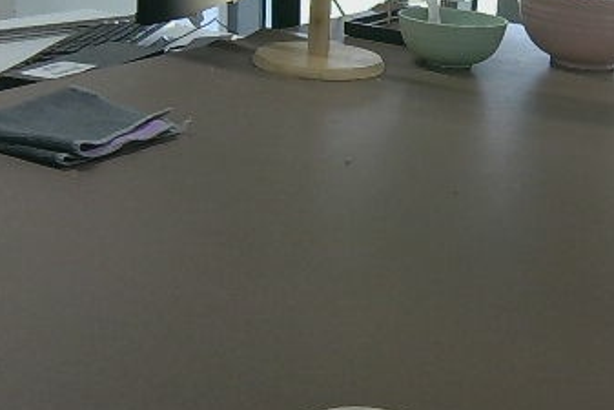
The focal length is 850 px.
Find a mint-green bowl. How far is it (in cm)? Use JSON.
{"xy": [469, 37], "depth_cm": 98.2}
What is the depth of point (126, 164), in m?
0.61
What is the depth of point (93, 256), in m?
0.47
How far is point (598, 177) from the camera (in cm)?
67.5
